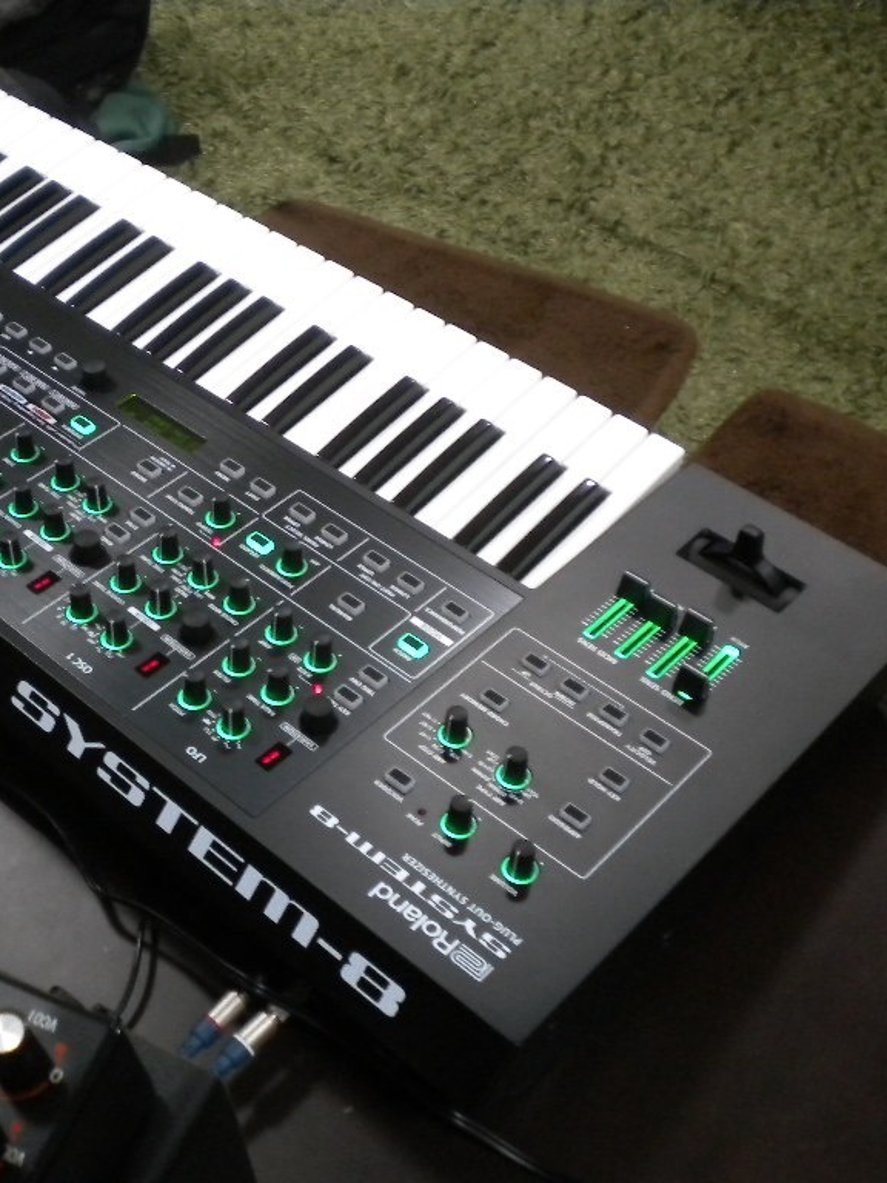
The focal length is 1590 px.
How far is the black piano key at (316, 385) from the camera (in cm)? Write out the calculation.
Edges: (269, 427), (362, 351)
Physical size ~ 6.6 cm
Apparent size = sqrt((362 - 269)**2 + (427 - 351)**2) = 120 px
Depth = focal length * physical size / apparent size = 1590 * 6.6 / 120 = 87.5 cm
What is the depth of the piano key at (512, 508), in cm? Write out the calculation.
Edges: (462, 546), (556, 461)
Physical size ~ 6.5 cm
Apparent size = sqrt((556 - 462)**2 + (546 - 461)**2) = 127 px
Depth = focal length * physical size / apparent size = 1590 * 6.5 / 127 = 81.4 cm
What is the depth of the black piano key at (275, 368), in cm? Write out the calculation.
Edges: (235, 406), (324, 331)
Physical size ~ 6.7 cm
Apparent size = sqrt((324 - 235)**2 + (406 - 331)**2) = 116 px
Depth = focal length * physical size / apparent size = 1590 * 6.7 / 116 = 91.8 cm
